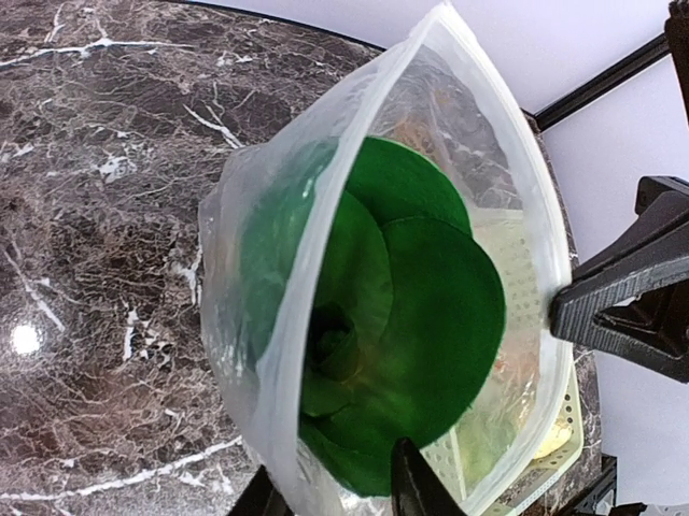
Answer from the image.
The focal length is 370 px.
whether the spot at (562,478) is farther from the viewer than the spot at (560,329)
(Y/N)
=> Y
In terms of distance from the camera, does the spot at (168,474) exceed the spot at (602,487)? (Y/N)
=> N
Give the 3D distance separating the spot at (79,292) and the spot at (191,139). Use cm. Reply in plain English.
=> The distance of the spot at (79,292) from the spot at (191,139) is about 16.9 cm.
i need the depth for the spot at (43,285)
Use cm. Reply in plain English.
=> The camera is separated from the spot at (43,285) by 22.3 cm.
